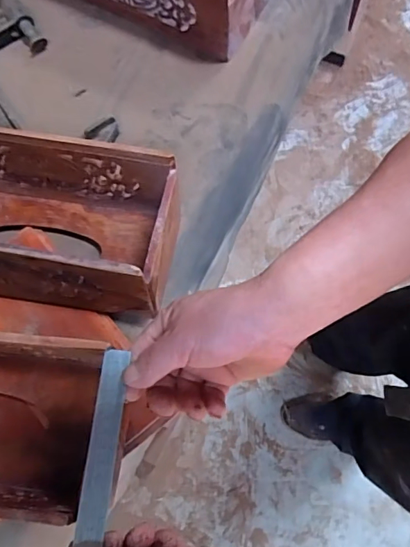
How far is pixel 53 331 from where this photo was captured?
44.3cm

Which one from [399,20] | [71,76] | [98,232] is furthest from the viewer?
[399,20]

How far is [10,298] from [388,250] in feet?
1.162

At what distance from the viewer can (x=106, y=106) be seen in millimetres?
545

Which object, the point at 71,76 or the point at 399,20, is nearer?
the point at 71,76

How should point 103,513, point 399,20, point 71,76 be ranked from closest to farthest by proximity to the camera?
point 103,513
point 71,76
point 399,20

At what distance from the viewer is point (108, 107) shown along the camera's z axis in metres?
0.544

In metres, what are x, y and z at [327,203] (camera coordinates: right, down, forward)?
(0.372, -0.201, 1.379)

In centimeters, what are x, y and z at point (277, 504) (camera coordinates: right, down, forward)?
(18.8, 59.9, 110.2)

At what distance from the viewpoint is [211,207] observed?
513mm

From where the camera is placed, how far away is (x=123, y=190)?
46.9 centimetres

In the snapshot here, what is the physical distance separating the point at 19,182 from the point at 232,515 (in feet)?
3.189

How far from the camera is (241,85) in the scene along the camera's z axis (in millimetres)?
555

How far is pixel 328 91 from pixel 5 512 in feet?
4.994

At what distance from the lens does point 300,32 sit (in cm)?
59.4

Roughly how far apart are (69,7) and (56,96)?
0.128 m

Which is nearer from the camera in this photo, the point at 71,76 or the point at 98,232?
the point at 98,232

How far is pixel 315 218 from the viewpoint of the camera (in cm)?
136.8

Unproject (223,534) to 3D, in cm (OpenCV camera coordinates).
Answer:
(4.8, 66.5, 108.2)

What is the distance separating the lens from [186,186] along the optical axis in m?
0.500

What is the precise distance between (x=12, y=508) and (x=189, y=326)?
0.565 feet

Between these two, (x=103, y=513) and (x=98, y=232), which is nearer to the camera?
(x=103, y=513)

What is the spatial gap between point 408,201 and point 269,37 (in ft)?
1.230
